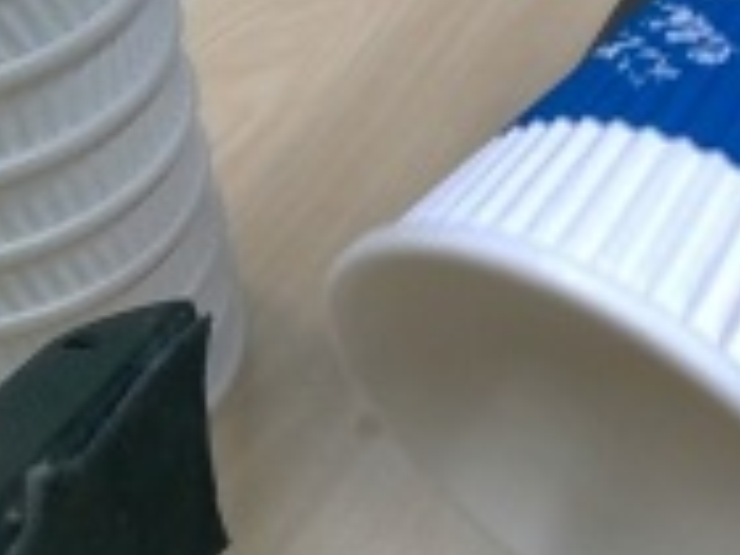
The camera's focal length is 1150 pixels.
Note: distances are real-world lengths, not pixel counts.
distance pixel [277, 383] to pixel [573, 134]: 5 inches
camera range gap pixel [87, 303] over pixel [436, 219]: 3 inches
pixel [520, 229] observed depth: 4 inches
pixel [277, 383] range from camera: 10 inches
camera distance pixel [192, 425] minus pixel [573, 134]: -1 inch
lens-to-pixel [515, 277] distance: 4 inches
